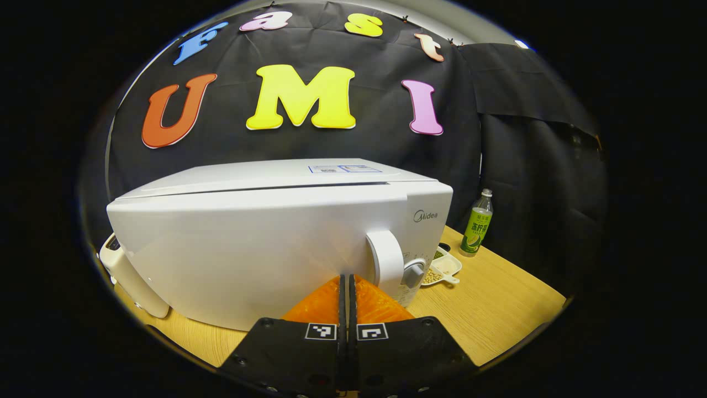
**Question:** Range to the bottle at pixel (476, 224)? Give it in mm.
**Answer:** About 357 mm from the camera.

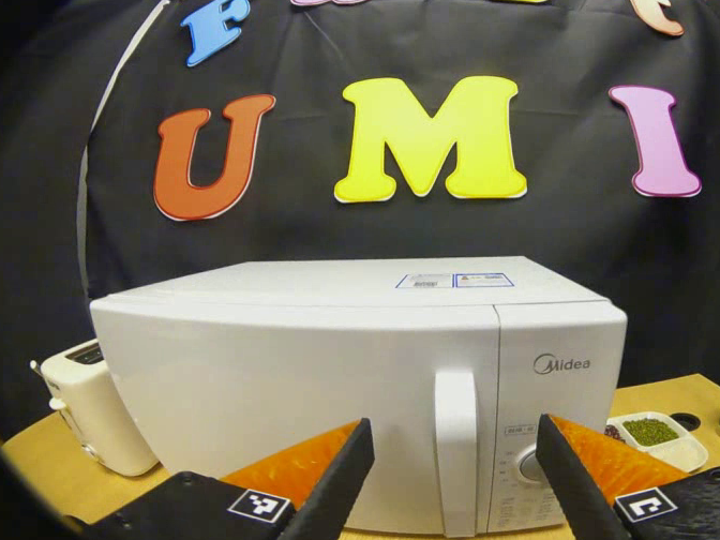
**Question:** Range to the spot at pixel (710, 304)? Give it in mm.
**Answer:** About 417 mm from the camera.

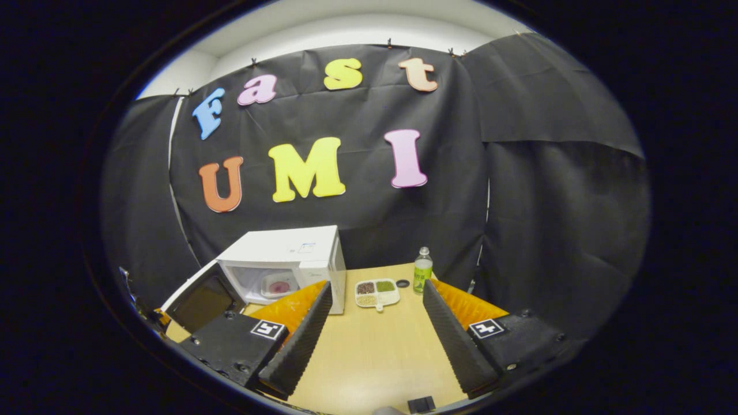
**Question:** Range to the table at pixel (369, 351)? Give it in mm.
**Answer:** About 368 mm from the camera.

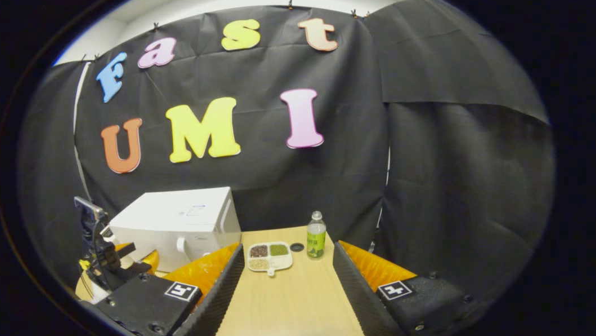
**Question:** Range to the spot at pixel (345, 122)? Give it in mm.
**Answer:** About 829 mm from the camera.

